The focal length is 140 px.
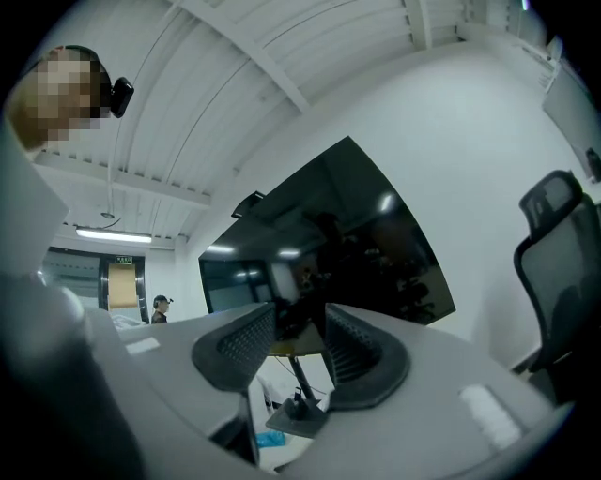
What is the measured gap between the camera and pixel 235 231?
0.731 metres

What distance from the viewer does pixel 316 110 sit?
1.101 metres

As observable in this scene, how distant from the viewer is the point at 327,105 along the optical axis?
1046 mm

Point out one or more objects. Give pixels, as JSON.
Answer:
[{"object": "TV screen", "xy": [352, 248]}]

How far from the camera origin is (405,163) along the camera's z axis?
0.715 metres

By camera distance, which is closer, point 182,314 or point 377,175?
point 377,175

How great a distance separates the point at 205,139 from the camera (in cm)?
115.7

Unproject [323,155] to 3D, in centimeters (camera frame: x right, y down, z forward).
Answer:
(8.2, -32.9, 52.0)

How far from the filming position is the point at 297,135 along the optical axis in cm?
118.9

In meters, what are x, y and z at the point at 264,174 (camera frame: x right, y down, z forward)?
(-0.395, -0.640, 1.362)

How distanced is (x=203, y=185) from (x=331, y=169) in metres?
1.953

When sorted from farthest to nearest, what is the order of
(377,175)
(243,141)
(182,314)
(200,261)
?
1. (182,314)
2. (243,141)
3. (200,261)
4. (377,175)

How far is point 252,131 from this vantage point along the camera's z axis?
1.313 metres

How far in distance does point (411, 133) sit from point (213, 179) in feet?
7.160

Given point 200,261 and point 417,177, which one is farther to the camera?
point 200,261

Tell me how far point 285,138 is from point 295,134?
0.372ft

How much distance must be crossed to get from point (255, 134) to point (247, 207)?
3.717ft

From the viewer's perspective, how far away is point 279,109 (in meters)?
1.179
